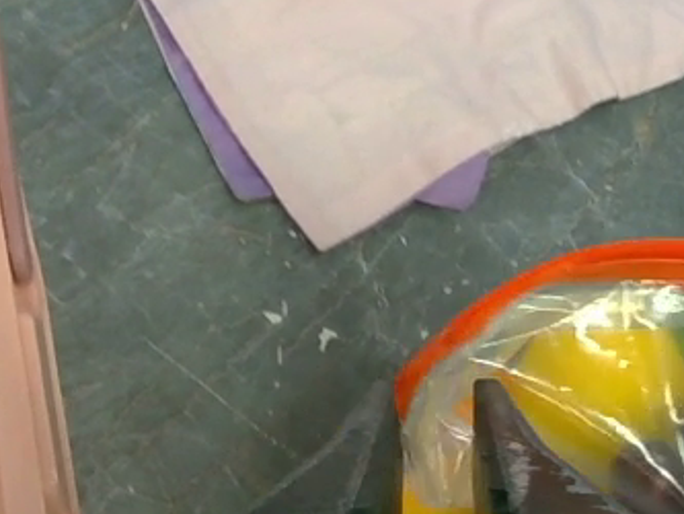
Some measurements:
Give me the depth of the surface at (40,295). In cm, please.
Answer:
18.4
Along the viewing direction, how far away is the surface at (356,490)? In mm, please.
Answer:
93
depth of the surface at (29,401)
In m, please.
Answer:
0.166
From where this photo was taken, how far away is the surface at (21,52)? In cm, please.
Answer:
38.7
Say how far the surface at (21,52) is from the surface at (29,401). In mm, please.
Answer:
264
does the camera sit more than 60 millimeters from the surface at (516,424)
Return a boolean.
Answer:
true
